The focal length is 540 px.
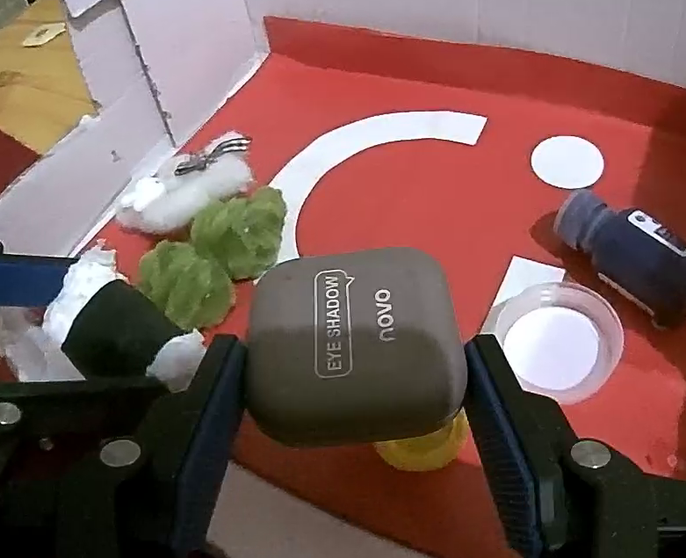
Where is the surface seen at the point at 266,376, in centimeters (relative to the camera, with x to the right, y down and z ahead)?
(-1.6, 2.0, 11.1)

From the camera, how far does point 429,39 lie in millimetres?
242

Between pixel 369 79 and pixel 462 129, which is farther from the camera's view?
pixel 369 79

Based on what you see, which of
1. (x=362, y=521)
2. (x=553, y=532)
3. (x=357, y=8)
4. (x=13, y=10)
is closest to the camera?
(x=553, y=532)

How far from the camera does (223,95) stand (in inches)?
11.25

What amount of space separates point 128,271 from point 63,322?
62 millimetres

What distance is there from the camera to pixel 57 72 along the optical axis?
366 millimetres

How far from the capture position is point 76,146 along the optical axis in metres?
0.216

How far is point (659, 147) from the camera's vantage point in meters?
0.208

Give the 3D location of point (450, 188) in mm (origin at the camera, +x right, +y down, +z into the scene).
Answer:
(45, -37, 221)

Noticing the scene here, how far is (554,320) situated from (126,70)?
212 mm

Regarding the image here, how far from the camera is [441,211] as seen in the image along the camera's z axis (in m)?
0.214

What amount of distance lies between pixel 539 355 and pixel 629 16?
0.144m

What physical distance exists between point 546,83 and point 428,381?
18.2cm

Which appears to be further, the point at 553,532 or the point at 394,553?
the point at 394,553

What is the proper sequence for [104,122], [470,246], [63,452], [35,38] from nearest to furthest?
[63,452] < [470,246] < [104,122] < [35,38]

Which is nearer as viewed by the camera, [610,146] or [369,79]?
[610,146]

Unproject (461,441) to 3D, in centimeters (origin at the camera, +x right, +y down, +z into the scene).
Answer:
(3.4, 4.7, 14.9)

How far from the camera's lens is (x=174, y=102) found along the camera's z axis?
0.257m

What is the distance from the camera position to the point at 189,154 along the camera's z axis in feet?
0.776

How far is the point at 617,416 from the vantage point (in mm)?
149

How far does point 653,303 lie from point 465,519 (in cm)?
9.1
